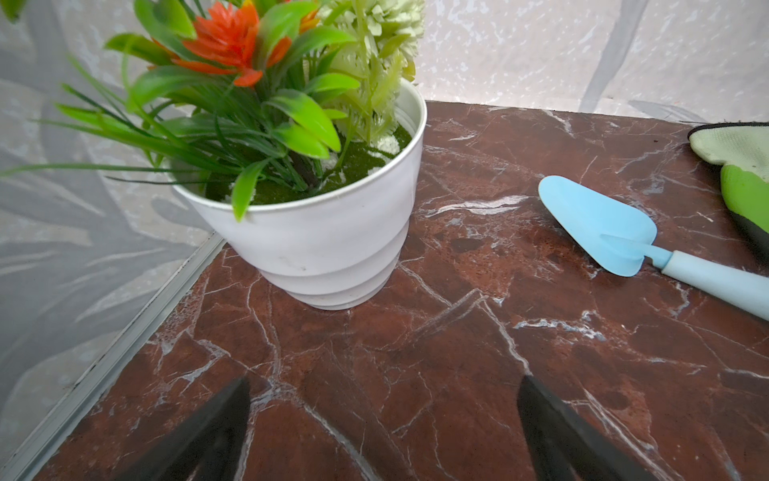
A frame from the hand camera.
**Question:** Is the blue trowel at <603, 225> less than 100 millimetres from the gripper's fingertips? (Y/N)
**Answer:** N

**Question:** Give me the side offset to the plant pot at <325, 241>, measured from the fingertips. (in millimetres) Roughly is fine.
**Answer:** left by 24

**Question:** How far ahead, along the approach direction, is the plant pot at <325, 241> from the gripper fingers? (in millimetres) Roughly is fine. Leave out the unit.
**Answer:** 44

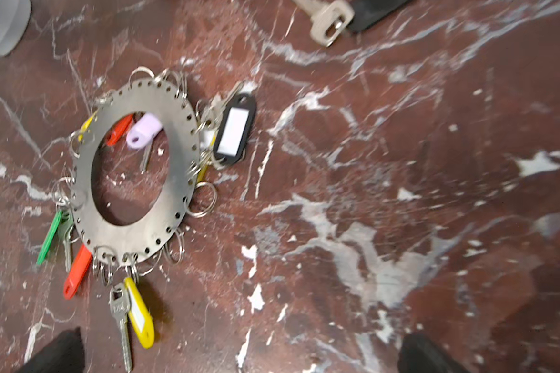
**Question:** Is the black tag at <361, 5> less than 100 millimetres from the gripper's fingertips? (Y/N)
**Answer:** N

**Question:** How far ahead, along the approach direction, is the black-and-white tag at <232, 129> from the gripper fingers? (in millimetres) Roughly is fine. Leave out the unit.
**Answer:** 139

